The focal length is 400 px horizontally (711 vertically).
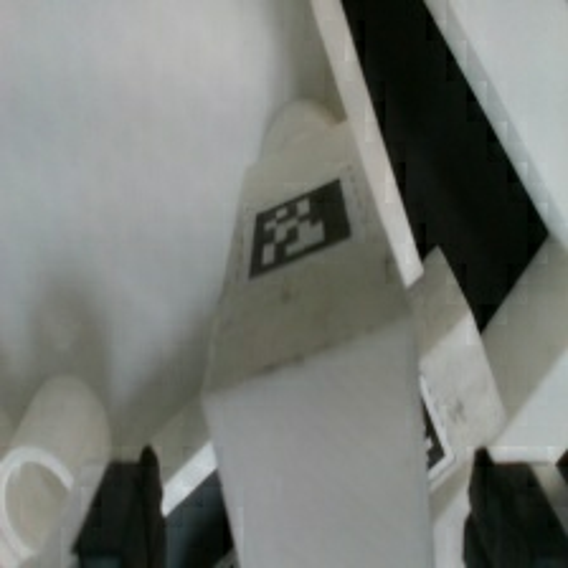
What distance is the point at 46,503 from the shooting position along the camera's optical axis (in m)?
0.168

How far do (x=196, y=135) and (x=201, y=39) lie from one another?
0.018 metres

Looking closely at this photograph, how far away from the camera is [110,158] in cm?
14.3

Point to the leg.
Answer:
(305, 305)

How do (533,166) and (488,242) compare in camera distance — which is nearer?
(533,166)

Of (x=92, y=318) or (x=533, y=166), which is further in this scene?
(x=92, y=318)

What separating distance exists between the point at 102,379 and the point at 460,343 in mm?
138

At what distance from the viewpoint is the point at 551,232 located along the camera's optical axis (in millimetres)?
143

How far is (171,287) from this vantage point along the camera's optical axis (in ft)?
0.508

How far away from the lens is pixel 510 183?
0.146m

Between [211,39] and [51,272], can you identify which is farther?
[51,272]

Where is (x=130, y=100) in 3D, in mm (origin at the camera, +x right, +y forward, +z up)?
(-54, 138, 35)

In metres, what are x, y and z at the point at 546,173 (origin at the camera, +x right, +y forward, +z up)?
(0.076, 0.118, 0.018)

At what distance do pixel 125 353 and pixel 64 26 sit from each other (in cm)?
7.1

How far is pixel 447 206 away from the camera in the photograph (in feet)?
0.484

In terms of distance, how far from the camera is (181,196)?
0.146 metres

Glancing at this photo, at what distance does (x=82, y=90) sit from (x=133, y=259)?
0.122 feet

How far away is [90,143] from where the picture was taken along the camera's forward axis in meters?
0.141

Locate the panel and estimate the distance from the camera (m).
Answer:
(128,204), 0.147 m
